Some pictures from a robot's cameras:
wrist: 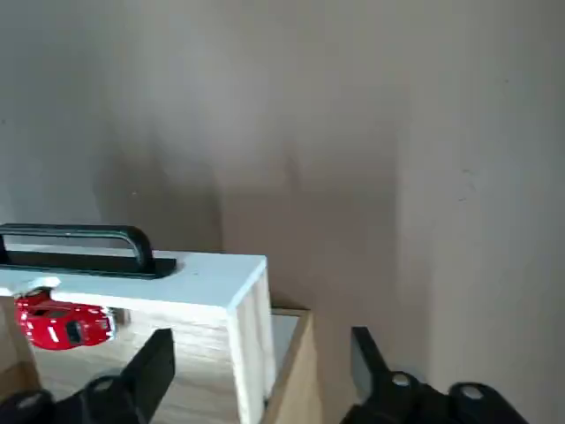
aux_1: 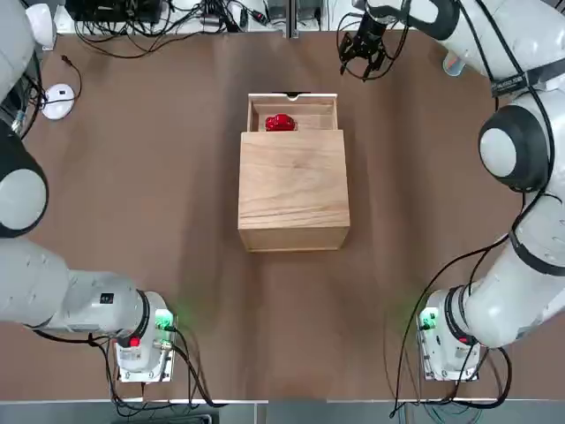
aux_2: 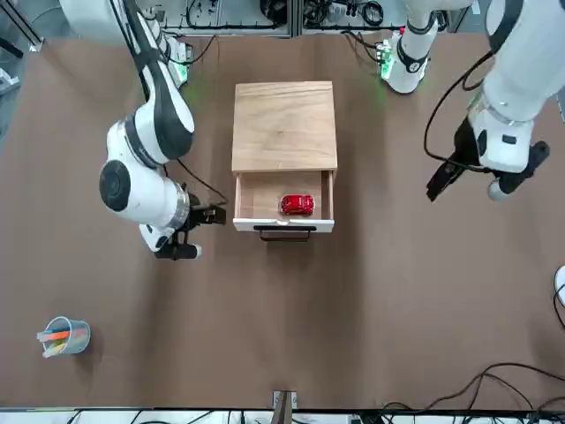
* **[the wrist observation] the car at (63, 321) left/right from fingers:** Left 0.162 meters.
